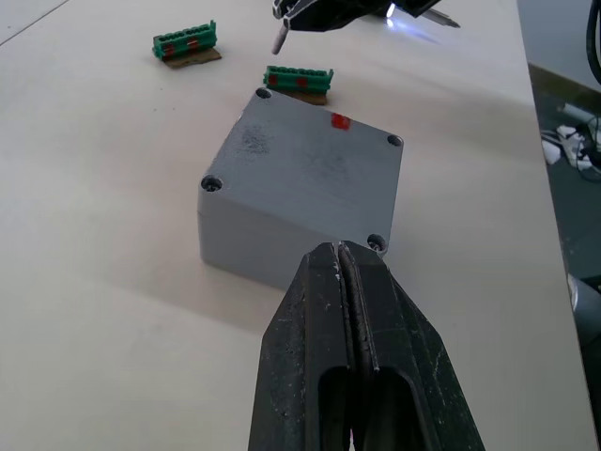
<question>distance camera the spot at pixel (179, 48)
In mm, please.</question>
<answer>239 millimetres.</answer>
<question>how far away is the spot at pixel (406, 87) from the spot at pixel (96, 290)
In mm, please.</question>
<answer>247 millimetres.</answer>
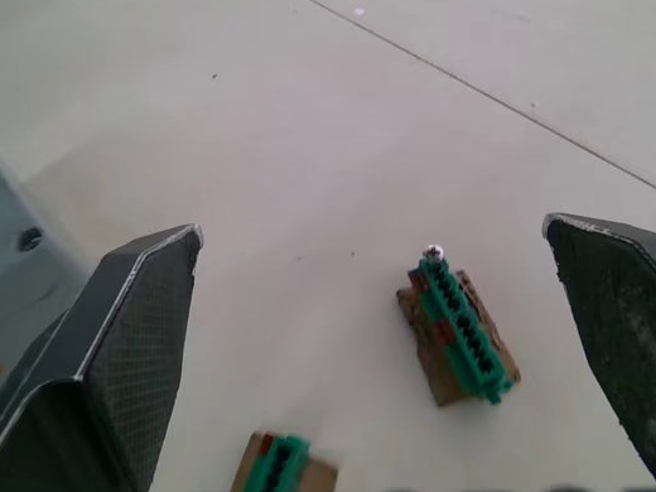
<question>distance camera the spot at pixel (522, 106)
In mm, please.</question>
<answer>226 millimetres.</answer>
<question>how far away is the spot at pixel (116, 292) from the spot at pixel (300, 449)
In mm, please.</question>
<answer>94 millimetres.</answer>
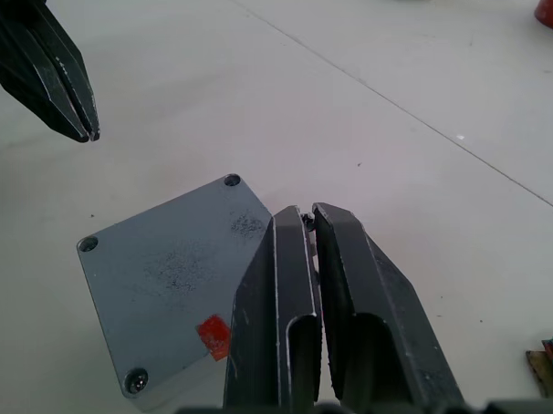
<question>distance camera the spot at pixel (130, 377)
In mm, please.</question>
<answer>110 millimetres.</answer>
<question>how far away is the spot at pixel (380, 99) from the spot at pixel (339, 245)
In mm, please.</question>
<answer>276 millimetres.</answer>
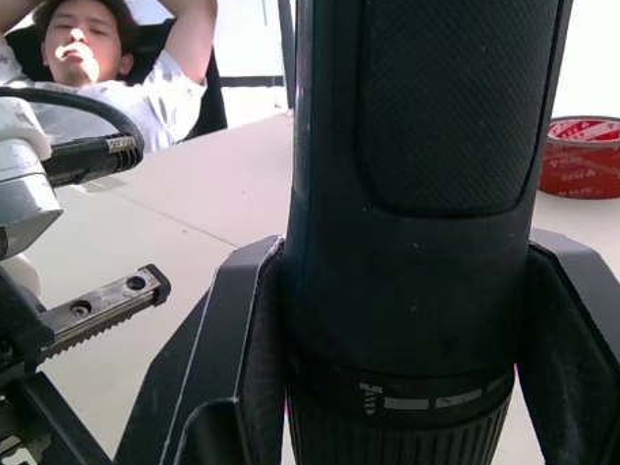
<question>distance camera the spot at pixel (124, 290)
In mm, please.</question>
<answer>164 millimetres.</answer>
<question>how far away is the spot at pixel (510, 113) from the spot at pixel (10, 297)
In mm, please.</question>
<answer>135 millimetres.</answer>
